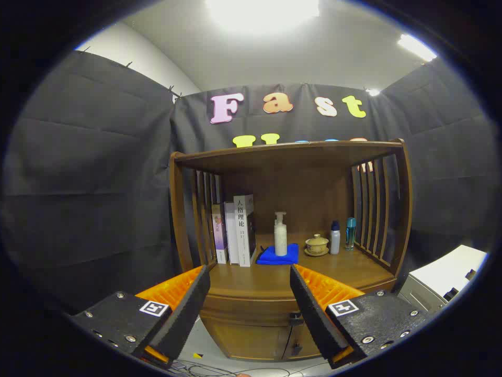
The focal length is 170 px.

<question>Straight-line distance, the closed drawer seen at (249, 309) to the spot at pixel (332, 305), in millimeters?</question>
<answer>About 365 mm apart.</answer>
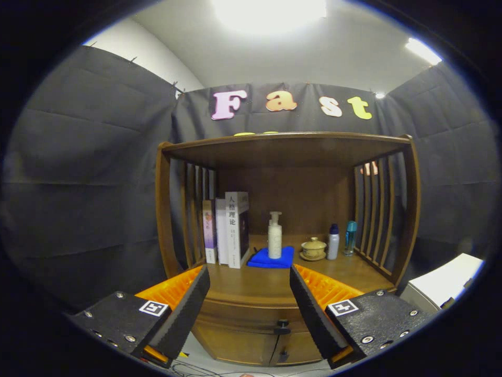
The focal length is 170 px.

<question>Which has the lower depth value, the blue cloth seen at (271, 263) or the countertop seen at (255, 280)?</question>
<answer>The countertop, it seems.</answer>
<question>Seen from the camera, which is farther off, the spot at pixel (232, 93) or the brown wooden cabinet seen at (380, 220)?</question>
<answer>The spot at pixel (232, 93) is more distant.</answer>
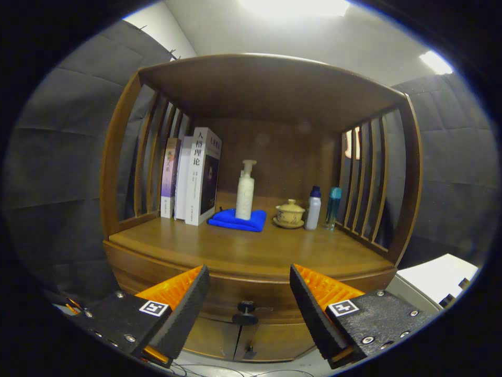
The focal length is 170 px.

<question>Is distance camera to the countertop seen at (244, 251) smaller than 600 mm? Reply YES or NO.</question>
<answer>YES.</answer>
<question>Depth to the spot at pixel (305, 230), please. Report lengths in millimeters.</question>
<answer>Roughly 428 mm.</answer>
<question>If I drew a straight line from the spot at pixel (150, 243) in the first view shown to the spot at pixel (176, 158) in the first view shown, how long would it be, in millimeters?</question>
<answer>approx 746 mm</answer>
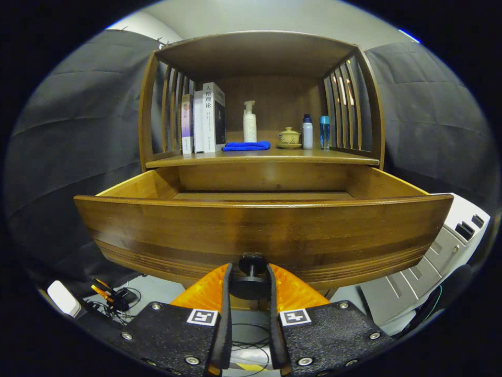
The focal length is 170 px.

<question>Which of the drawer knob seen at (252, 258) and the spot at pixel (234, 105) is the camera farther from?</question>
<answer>The spot at pixel (234, 105) is further away.</answer>
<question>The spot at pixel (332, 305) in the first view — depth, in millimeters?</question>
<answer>63 mm from the camera.</answer>
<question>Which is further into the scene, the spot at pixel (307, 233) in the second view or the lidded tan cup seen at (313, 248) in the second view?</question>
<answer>Probably the spot at pixel (307, 233) in the second view.</answer>
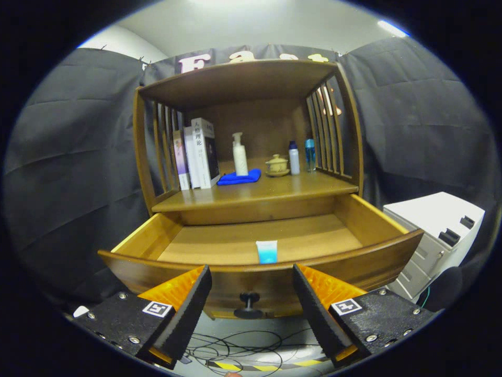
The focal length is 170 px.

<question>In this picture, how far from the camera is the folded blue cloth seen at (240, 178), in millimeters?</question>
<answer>It's 571 mm away.</answer>
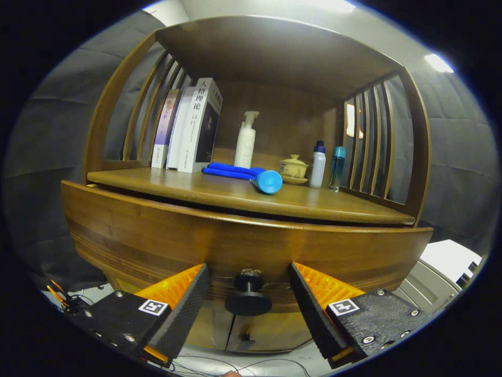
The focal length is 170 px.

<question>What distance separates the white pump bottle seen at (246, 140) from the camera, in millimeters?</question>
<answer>Close to 405 mm.</answer>
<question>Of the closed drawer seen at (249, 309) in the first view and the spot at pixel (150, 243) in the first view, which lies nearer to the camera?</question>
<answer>The closer one is the closed drawer seen at (249, 309) in the first view.</answer>
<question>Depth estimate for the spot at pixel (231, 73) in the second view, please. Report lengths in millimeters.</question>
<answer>Around 1828 mm.</answer>
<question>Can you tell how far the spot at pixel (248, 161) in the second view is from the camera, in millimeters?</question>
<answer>I'd estimate 496 mm.</answer>
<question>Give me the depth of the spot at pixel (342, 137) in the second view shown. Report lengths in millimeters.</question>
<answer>The depth is 262 mm.</answer>
